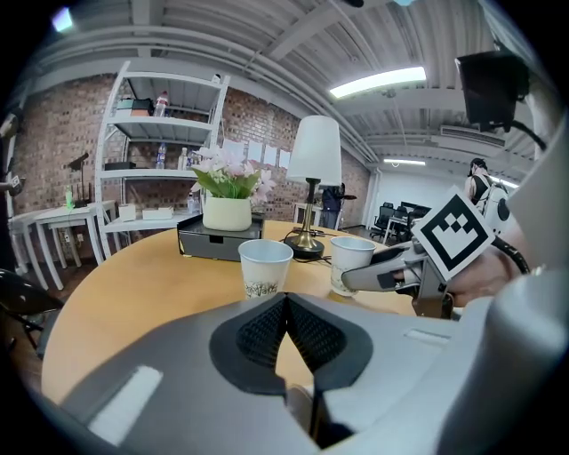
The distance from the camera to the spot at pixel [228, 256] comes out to 28.8 cm.
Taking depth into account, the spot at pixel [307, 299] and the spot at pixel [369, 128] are 418.5 cm apart.
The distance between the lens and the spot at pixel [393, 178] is 383.4 cm.
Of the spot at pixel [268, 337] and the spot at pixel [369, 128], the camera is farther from the spot at pixel [369, 128].
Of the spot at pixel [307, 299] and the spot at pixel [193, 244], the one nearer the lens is the spot at pixel [307, 299].
